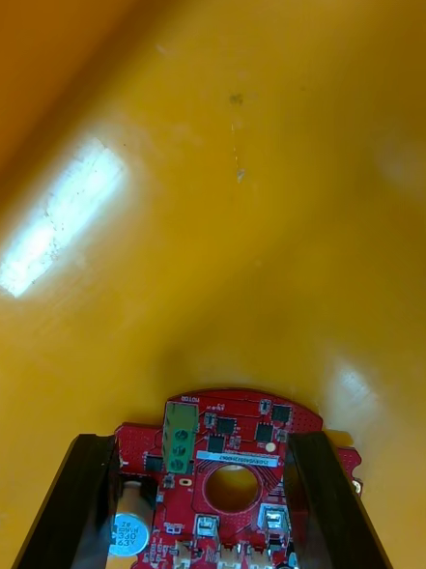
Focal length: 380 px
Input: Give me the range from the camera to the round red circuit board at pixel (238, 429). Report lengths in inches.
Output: Depth: 5.2 inches.
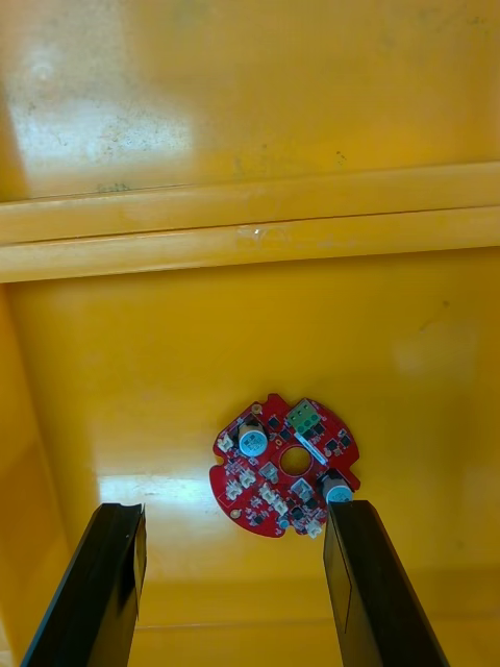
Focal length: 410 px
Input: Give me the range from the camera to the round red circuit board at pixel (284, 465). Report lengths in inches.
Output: Depth: 9.9 inches.
